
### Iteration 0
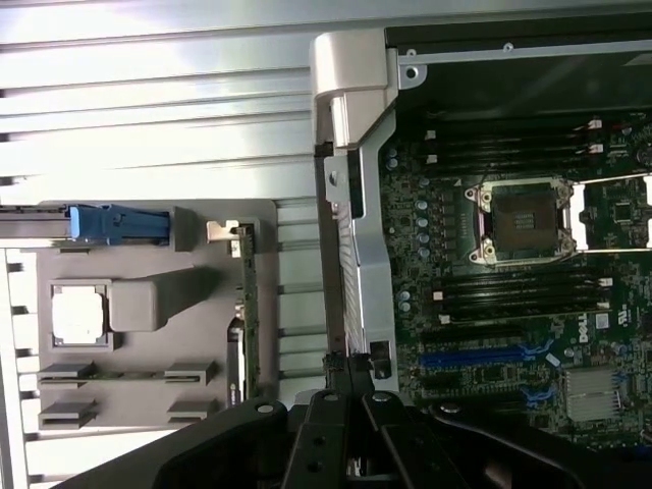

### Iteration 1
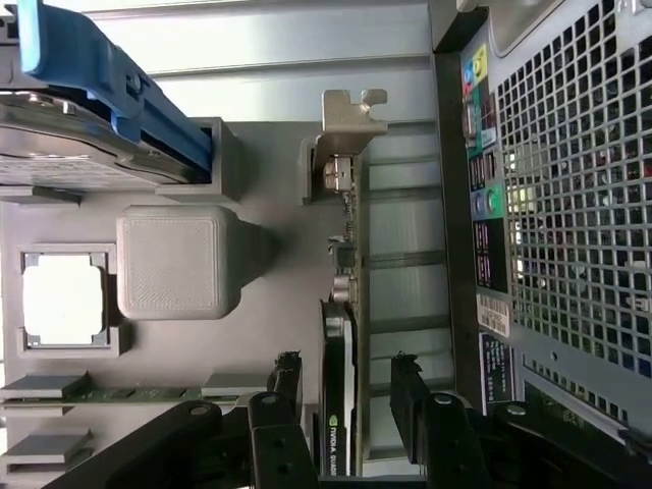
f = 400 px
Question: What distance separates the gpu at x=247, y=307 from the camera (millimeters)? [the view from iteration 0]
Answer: 294 millimeters

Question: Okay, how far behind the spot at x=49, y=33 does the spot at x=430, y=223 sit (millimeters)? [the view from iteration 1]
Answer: 166 millimeters

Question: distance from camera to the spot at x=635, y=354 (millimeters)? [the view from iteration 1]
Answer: 116 millimeters

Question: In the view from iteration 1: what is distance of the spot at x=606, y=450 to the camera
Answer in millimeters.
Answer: 82 millimeters

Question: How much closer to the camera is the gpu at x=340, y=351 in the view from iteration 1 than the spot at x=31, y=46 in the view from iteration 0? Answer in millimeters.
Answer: 200 millimeters

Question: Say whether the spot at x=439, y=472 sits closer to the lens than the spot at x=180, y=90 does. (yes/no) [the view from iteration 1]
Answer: Yes

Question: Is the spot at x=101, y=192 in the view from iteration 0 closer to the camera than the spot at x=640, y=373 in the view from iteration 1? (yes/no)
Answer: No

